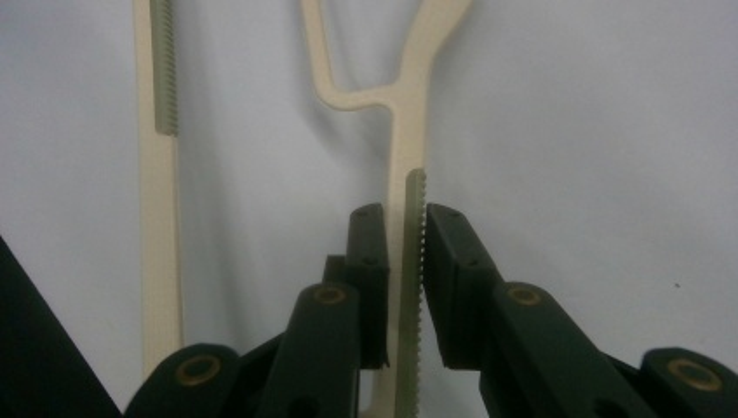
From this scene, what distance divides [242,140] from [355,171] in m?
0.041

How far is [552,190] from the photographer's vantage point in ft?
0.433

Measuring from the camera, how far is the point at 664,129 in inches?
5.30

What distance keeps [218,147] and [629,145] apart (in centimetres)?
14.6

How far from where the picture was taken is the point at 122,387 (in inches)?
4.91

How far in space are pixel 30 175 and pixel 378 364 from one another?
14.0 cm

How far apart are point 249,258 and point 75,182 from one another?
0.221 ft

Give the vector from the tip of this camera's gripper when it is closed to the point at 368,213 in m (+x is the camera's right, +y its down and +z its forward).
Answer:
(-0.009, -0.008, -0.017)

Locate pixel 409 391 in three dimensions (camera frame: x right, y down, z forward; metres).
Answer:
(0.010, 0.041, 0.086)

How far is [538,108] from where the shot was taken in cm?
13.5

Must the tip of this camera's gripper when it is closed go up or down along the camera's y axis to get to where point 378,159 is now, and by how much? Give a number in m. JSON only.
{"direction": "up", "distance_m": 0.026}

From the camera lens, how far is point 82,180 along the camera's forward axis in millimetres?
131

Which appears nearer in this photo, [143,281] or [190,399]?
[190,399]

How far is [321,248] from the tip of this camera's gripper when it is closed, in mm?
31

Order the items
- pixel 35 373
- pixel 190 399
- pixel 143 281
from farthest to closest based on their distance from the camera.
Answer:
1. pixel 35 373
2. pixel 143 281
3. pixel 190 399

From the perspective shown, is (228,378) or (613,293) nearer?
(228,378)

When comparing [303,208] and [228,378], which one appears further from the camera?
[303,208]

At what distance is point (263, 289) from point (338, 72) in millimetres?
81

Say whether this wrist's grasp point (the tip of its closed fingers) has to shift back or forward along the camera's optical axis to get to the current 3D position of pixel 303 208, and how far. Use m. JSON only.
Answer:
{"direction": "forward", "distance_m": 0.019}

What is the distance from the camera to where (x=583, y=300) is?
12.8 centimetres

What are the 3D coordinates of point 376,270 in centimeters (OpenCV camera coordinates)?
(0.2, 1.2, 7.3)

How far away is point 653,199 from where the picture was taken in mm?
132

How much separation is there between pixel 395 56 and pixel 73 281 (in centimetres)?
13.7

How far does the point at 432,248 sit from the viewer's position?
0.087 metres

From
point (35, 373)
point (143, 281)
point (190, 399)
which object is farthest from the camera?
point (35, 373)

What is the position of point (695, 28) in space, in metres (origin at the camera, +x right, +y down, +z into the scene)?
(0.120, -0.067, 0.138)

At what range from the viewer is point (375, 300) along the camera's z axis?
0.073m
